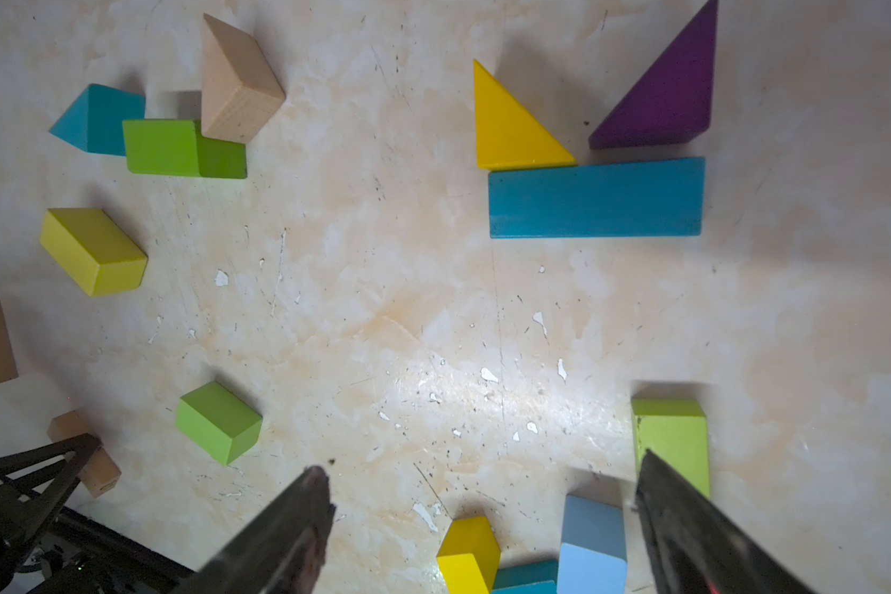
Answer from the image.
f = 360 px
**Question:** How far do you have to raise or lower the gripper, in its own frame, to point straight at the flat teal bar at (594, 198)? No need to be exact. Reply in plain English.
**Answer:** Roughly 49 mm up.

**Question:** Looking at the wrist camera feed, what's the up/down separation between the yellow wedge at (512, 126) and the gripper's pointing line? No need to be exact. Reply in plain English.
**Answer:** Go 75 mm up.

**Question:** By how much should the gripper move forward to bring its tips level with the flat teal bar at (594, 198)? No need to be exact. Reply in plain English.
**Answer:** Estimated 92 mm.

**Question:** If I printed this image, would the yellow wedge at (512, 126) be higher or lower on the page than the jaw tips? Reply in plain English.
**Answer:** In the image, the yellow wedge at (512, 126) appears higher than the jaw tips.

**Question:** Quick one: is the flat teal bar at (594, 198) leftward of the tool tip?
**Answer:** no

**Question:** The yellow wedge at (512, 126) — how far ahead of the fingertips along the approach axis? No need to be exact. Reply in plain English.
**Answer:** It's 98 mm.

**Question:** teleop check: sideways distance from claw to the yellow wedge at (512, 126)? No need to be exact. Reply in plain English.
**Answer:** 9 mm right to line up with the yellow wedge at (512, 126).

